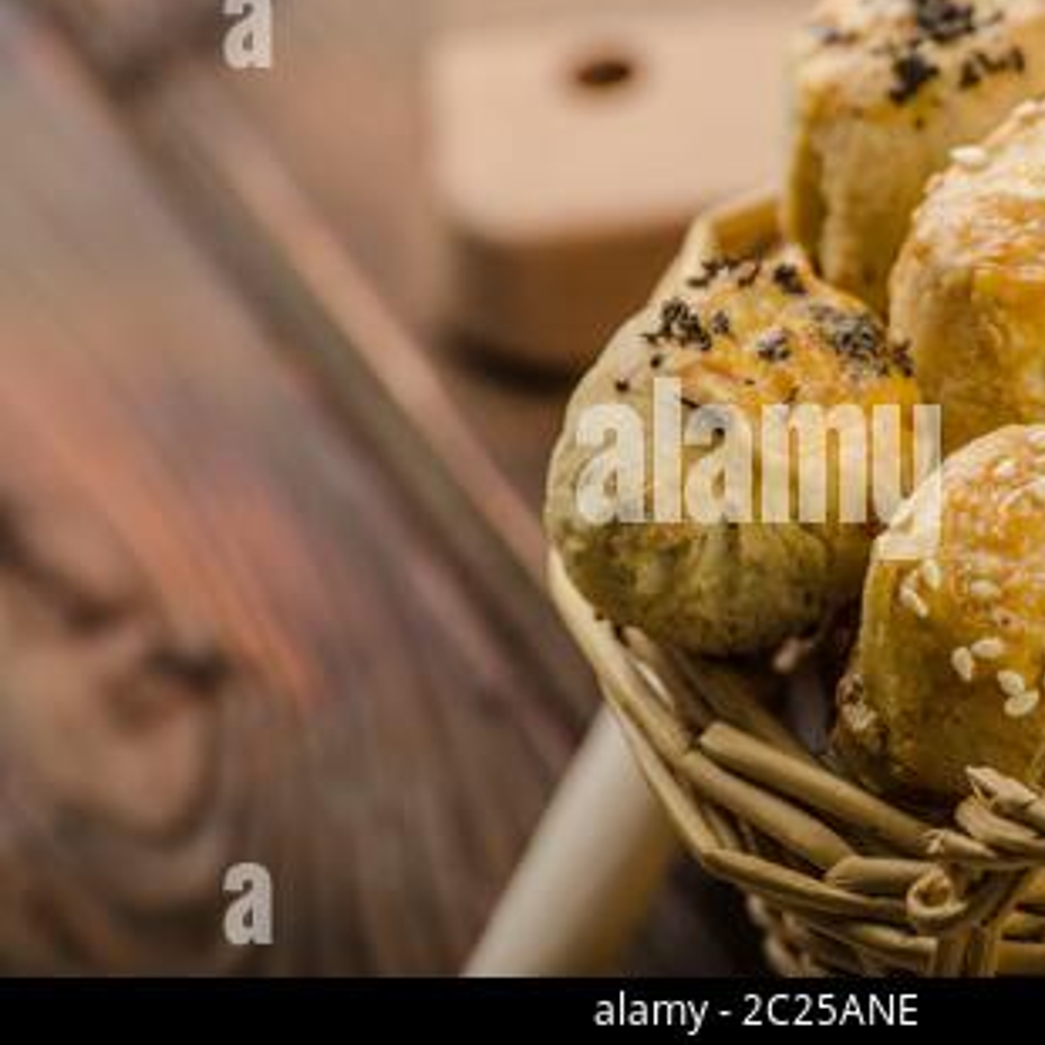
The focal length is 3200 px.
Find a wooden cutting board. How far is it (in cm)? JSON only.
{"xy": [591, 163], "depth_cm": 50.2}
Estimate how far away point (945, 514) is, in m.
0.338
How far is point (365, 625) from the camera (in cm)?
46.9
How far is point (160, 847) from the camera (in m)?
0.441
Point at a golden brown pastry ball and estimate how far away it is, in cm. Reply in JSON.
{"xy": [1043, 621], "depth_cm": 33.2}
